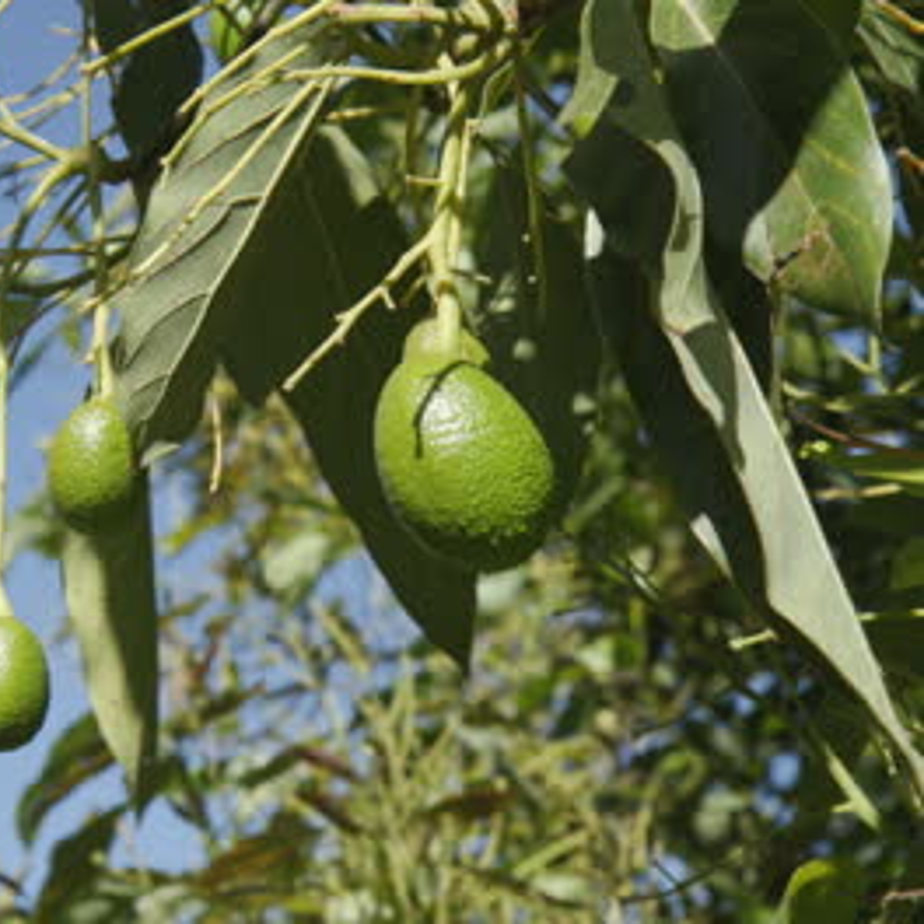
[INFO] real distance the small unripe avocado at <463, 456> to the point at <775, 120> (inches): 4.7
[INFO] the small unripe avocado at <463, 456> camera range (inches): 27.4
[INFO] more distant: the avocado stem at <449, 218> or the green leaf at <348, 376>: green leaf
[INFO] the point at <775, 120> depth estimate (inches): 29.0
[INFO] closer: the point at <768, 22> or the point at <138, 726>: point at <768, 22>
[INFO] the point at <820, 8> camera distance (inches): 29.3
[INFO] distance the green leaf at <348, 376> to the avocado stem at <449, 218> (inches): 5.8
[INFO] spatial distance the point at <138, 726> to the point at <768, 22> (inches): 11.7
